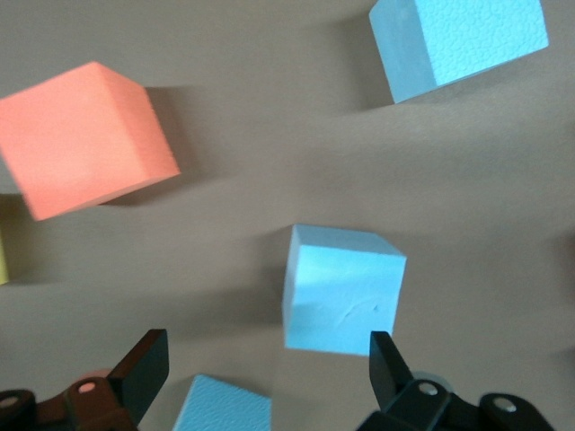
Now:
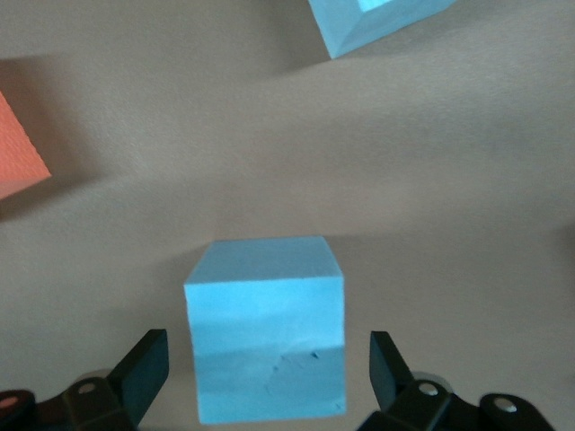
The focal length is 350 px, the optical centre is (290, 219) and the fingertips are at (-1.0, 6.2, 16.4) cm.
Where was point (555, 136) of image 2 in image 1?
[550, 169]
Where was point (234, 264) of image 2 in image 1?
[323, 241]
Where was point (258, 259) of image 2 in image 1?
[338, 240]
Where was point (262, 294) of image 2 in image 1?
[351, 260]
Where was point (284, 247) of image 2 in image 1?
[351, 235]
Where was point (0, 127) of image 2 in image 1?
[150, 135]
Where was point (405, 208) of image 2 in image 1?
[439, 215]
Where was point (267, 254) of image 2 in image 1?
[342, 238]
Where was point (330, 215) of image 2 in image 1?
[383, 216]
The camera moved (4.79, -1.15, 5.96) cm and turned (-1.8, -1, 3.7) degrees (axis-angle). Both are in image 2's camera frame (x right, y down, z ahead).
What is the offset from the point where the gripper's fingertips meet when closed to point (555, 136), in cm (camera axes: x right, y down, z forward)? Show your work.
Same point in image 1: (550, 169)
Lens distortion: small
With the camera's turn undone = (550, 169) rotated by (1.8, 1, -3.7) degrees = (557, 140)
Disparity in y = 140 − 136 = 4 px, too small to triangulate
Estimated depth ≈ 17.9 cm
Right of the camera ≈ 13.8 cm
Down from the camera ≈ -4.3 cm
Offset = (right, down, depth) − fingertips = (13.8, -4.3, 17.9) − (-1.0, 6.2, 16.4) = (14.8, -10.5, 1.5) cm
Is that point where the fingertips would close? no
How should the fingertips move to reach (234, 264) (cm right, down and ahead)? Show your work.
Same point in image 1: (323, 241)
Lens distortion: small
With the camera's turn undone = (323, 241) rotated by (1.8, 1, -3.7) degrees = (330, 228)
Disparity in x = 330 − 234 = 96 px
Pixels from centre = 330 − 290 = 40 px
Depth = (focal length × move right − pixels from centre × move ahead) / disparity = (350 × 4.79 − 40 × 5.96) / 96 = (1676.5 − 238.4) / 96 = 1438.1 / 96 = 15.0 cm
Right of the camera = (x − centre x) × depth / focal length = (234 − 290) × 15.0 / 350 = -2.4 cm
Down from the camera = (y − centre y) × depth / focal length = (264 − 219) × 15.0 / 350 = 1.9 cm
Offset = (right, down, depth) − fingertips = (-2.4, 1.9, 15.0) − (-1.0, 6.2, 16.4) = (-1.4, -4.3, -1.4) cm
Is that point where the fingertips would close? no
